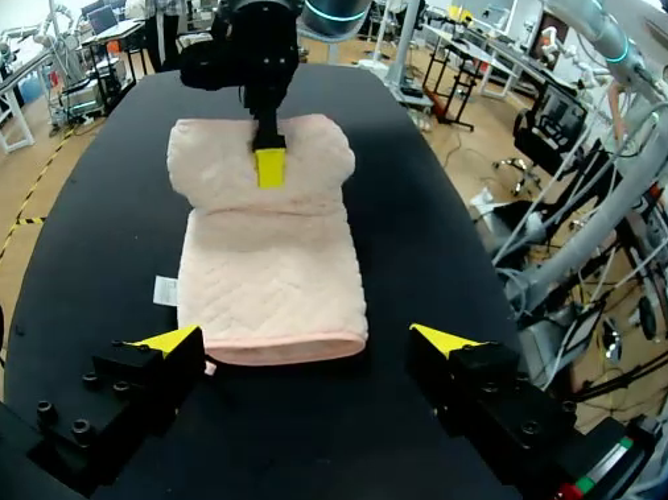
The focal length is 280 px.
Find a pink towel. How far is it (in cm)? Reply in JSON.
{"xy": [271, 289], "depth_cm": 24.3}
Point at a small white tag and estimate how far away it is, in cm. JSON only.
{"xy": [165, 285], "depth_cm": 26.0}
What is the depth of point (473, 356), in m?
0.07
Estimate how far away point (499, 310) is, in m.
0.28
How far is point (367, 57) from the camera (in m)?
2.81
